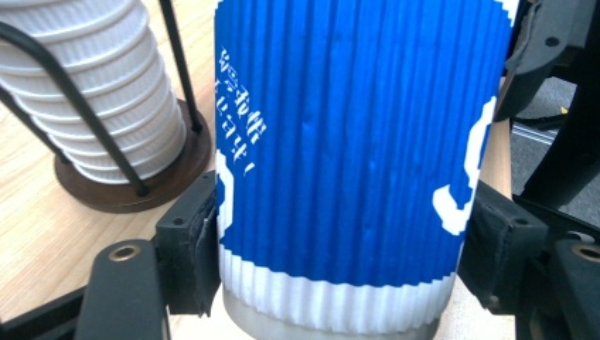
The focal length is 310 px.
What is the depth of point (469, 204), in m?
0.062
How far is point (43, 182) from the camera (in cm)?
21.5
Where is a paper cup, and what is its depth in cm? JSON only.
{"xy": [357, 81], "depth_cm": 4.8}
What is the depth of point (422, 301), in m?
0.062
